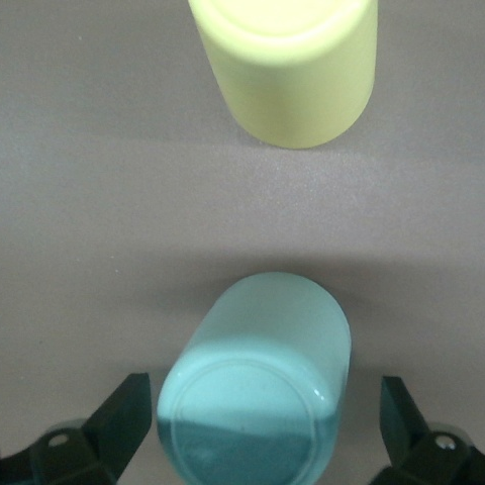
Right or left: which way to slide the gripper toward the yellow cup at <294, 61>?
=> Right
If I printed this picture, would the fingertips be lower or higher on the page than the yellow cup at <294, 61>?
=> Lower
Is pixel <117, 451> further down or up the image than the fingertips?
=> Down
